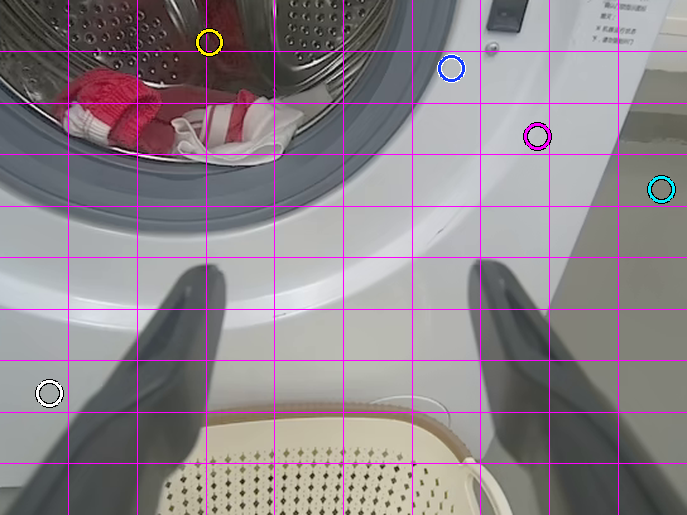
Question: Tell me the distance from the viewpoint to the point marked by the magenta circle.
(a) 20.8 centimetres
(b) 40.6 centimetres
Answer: (b)

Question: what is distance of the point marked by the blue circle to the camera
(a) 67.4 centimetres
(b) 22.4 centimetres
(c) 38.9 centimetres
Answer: (c)

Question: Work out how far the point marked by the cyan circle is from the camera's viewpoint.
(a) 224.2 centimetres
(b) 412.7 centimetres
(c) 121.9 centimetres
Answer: (c)

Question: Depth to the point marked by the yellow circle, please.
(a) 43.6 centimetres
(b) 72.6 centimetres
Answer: (b)

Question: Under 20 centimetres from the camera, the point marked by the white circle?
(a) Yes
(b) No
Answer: (b)

